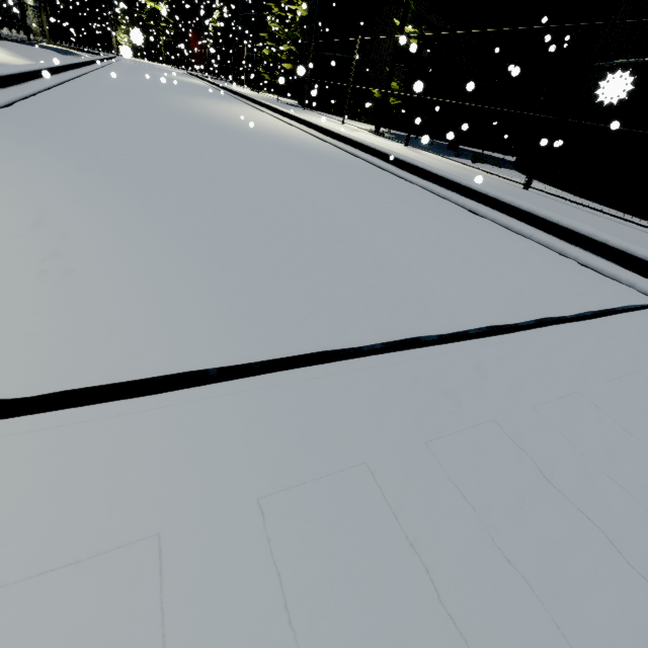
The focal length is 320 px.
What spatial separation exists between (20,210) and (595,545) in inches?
147

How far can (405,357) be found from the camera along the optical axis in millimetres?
1789

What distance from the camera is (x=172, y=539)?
922 mm

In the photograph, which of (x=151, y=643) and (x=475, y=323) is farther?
(x=475, y=323)

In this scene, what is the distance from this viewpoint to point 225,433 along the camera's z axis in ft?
4.01

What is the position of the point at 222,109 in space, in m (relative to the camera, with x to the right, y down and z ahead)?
(-3.58, -7.54, 11.41)

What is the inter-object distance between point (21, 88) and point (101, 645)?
32.0ft

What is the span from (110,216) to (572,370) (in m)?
3.47

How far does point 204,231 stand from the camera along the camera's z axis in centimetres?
265

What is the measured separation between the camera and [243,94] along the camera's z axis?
17797 mm

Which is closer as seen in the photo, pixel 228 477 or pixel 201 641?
pixel 201 641

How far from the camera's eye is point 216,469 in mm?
1099

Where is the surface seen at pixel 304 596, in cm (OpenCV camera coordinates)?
(-5, 73, 87)

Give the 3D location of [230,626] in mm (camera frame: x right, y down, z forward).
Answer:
(-229, 740, 793)

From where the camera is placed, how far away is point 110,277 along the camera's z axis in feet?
6.15

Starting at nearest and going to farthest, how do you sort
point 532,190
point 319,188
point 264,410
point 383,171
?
point 264,410 < point 319,188 < point 383,171 < point 532,190

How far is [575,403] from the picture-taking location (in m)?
1.73

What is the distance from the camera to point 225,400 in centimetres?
133

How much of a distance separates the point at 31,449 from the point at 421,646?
128cm

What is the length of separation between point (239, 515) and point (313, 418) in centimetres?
45

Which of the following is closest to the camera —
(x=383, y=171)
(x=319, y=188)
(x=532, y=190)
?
(x=319, y=188)

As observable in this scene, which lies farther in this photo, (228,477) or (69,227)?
(69,227)

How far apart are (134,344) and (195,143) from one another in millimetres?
5403
